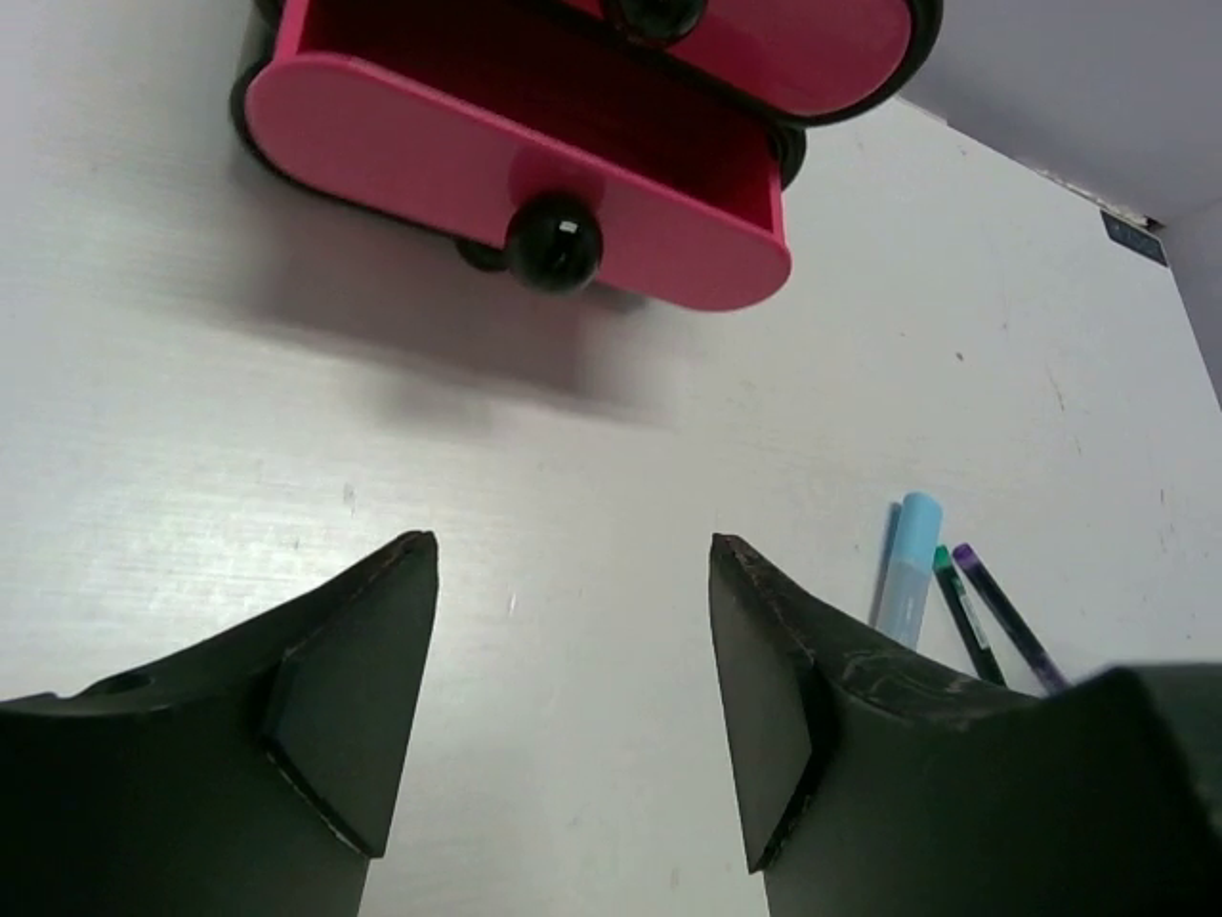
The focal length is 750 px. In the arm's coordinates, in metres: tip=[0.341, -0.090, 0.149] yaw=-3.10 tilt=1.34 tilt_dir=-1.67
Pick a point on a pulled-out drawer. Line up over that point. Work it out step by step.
Pulled-out drawer: at (480, 134)
Spot straight below the gripper: (380, 651)
Offset right in the picture ≈ -0.018 m (measured parallel to the ground, though from here the point appears right of the landing spot)
Offset up in the picture ≈ 0.125 m
Picture right, in the arm's axes = (cos(yaw), sin(yaw)) = (cos(-3.10), sin(-3.10)) = (-0.999, -0.042)
Picture up, in the arm's axes = (-sin(yaw), cos(yaw)) = (0.042, -0.999)
Move = offset right · picture right + offset up · picture up = -0.018 · (-0.999, -0.042) + 0.125 · (0.042, -0.999) = (0.023, -0.124) m
New position = tip + move = (0.341, -0.090) + (0.023, -0.124) = (0.364, -0.214) m
Length of the move = √(0.023² + (-0.124)²) = 0.126 m
Lined up to begin with (within 0.02 m)? 0.126 ≥ 0.02, so no
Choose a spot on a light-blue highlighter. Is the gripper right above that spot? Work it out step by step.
Light-blue highlighter: at (915, 554)
Spot straight below the gripper: (380, 651)
Offset right in the picture ≈ 0.264 m
Offset up in the picture ≈ 0.069 m
Picture right, in the arm's axes = (cos(yaw), sin(yaw)) = (cos(-3.10), sin(-3.10)) = (-0.999, -0.042)
Picture up, in the arm's axes = (-sin(yaw), cos(yaw)) = (0.042, -0.999)
Move = offset right · picture right + offset up · picture up = 0.264 · (-0.999, -0.042) + 0.069 · (0.042, -0.999) = (-0.261, -0.080) m
New position = tip + move = (0.341, -0.090) + (-0.261, -0.080) = (0.080, -0.170) m
Length of the move = √((-0.261)² + (-0.080)²) = 0.273 m
Lined up (within 0.02 m)? 0.273 ≥ 0.02, so no
